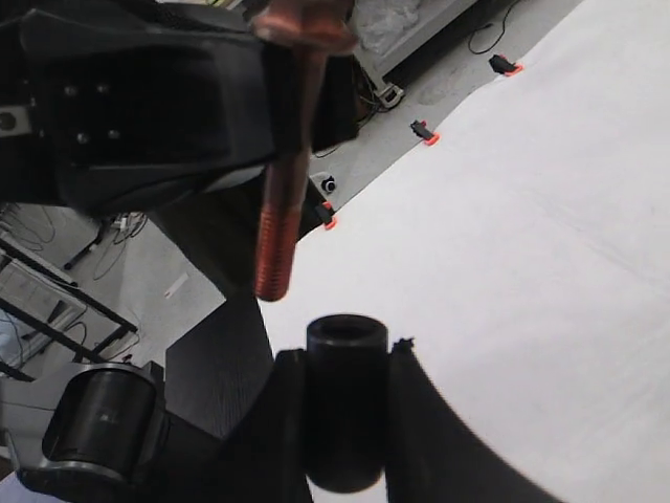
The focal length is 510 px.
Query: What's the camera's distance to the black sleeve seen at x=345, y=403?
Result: Approx. 0.101 m
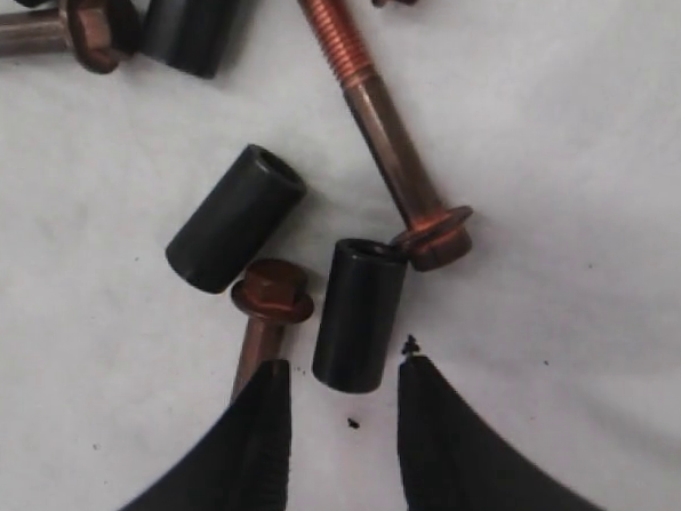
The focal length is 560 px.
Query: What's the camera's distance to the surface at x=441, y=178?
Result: Approx. 0.137 m
